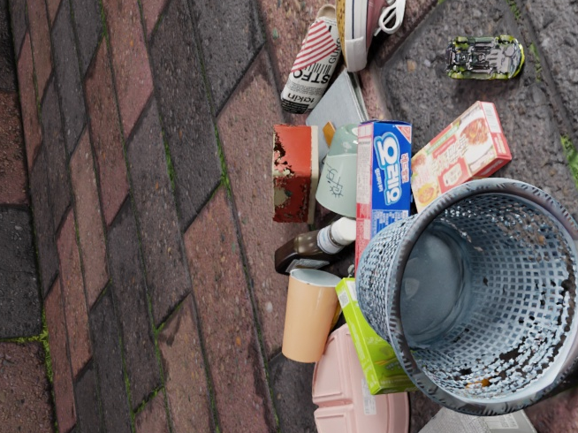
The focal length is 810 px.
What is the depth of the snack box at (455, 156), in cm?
96.5
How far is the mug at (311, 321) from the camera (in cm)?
117.0
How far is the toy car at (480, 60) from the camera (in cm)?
91.7
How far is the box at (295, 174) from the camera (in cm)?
117.4
